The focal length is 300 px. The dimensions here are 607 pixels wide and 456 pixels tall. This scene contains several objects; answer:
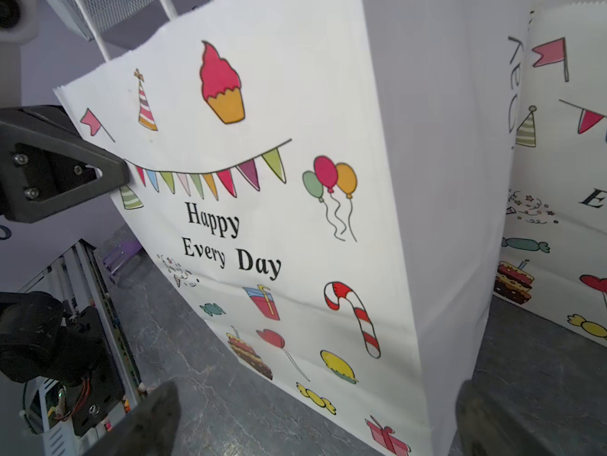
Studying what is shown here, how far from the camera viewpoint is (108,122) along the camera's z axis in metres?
0.171

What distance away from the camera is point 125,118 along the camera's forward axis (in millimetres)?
158

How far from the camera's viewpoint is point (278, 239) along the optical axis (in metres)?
0.131

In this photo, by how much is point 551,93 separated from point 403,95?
14.6 centimetres

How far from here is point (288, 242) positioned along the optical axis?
128mm

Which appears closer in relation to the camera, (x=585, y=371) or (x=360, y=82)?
(x=360, y=82)

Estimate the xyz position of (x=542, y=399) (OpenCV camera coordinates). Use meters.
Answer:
(0.220, 0.147, 0.272)

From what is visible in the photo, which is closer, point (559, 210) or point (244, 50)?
point (244, 50)

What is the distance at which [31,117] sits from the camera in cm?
18.9

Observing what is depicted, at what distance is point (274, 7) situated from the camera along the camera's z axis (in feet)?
0.246

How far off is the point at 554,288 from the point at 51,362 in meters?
0.585

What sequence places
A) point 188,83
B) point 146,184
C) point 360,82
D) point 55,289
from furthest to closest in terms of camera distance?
point 55,289, point 146,184, point 188,83, point 360,82

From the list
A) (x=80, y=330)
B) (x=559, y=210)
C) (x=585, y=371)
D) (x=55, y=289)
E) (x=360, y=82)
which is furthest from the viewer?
(x=55, y=289)

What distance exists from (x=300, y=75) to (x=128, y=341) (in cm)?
52.5

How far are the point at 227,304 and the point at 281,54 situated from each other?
0.525 feet

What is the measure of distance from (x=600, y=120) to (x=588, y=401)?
9.51 inches

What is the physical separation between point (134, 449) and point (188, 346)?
0.399 metres

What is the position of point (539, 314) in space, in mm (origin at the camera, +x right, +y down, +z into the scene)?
(246, 84, 308)

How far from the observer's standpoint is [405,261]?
9.6 cm

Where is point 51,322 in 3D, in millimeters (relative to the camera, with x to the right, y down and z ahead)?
(-330, 116, 412)

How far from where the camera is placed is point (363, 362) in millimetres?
147

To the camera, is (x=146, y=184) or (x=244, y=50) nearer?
(x=244, y=50)

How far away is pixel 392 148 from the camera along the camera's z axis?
0.078 meters
